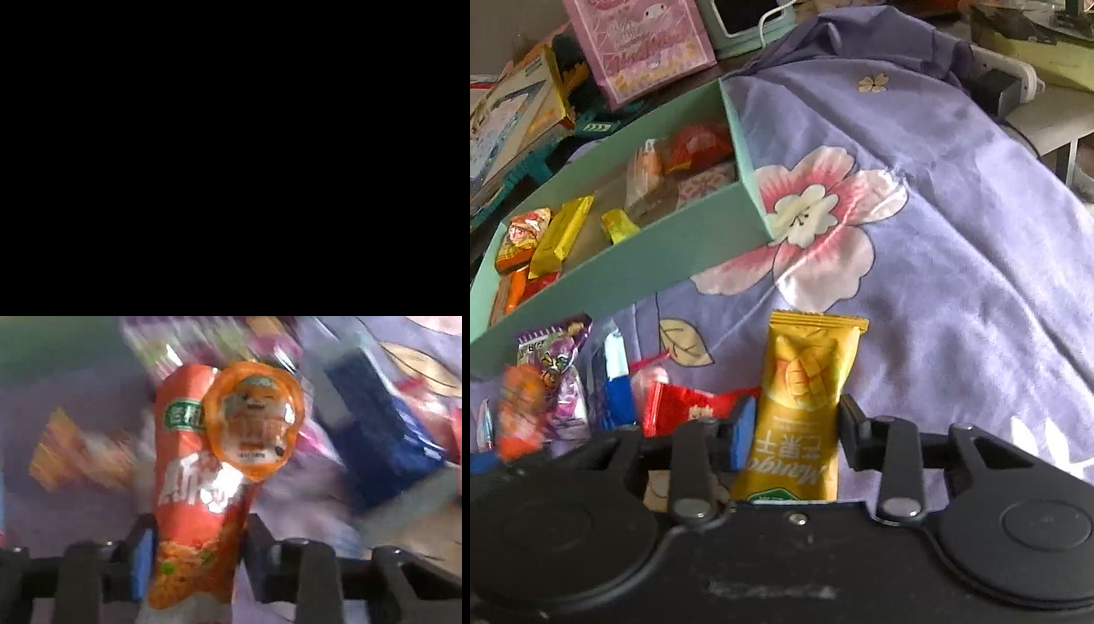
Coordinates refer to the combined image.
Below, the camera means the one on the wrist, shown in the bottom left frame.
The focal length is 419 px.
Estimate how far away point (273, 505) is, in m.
0.181
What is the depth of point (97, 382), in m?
0.219
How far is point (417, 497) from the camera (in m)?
0.169
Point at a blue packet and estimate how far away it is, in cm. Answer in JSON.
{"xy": [376, 422], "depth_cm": 17.8}
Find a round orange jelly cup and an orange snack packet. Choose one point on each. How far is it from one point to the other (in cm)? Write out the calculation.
Round orange jelly cup: pixel (253, 422), depth ≈ 14.3 cm
Orange snack packet: pixel (196, 488), depth ≈ 14.0 cm
Gap across the image ≈ 3.0 cm
Depth gap = 14.3 - 14.0 = 0.3 cm
Total distance = √(gap across the image² + depth gap²) = √(3.0² + 0.3²) = 3.0 cm
